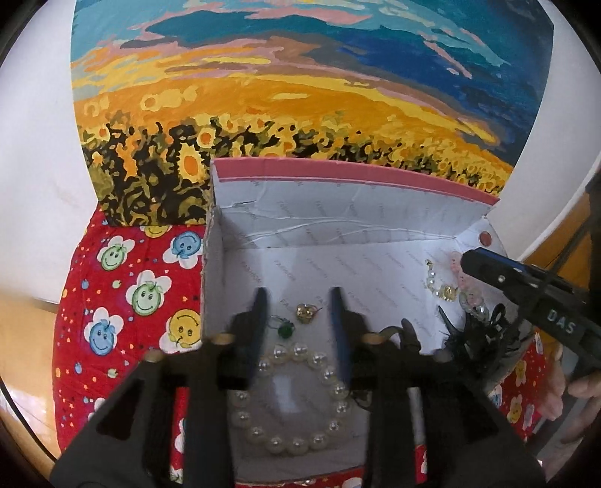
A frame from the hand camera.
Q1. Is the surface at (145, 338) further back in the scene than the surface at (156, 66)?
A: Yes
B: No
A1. A

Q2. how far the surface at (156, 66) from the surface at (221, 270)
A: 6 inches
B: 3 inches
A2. A

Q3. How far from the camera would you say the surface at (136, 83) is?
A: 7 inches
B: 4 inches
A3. B

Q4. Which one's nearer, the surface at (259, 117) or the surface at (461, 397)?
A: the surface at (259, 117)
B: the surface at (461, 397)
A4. B

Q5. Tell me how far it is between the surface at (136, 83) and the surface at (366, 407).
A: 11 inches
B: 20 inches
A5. A

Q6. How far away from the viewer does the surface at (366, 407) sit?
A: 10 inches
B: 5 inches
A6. B

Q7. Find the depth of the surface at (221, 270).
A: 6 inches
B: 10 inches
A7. A

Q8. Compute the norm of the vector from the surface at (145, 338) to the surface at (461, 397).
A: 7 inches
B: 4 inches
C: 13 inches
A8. A

